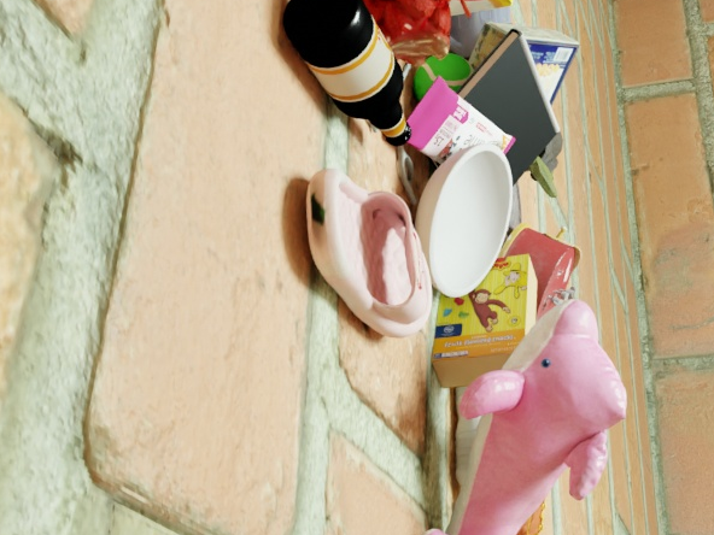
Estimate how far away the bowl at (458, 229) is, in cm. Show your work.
Endpoints: (489, 144), (443, 295)
Real size: about 15.1 cm
Size in pixels = sqrt((489 - 443)^2 + (295 - 144)^2) = 158 px
Focal length: about 1110 px
Depth = focal length * real size / size in pixels = 1110 * 15.1 / 158 = 106.1 cm
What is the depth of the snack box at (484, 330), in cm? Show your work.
Endpoints: (432, 357), (537, 287)
Real size: about 12.3 cm
Size in pixels = sqrt((537 - 432)^2 + (357 - 287)^2) = 126 px
Depth = focal length * real size / size in pixels = 1110 * 12.3 / 126 = 108.4 cm
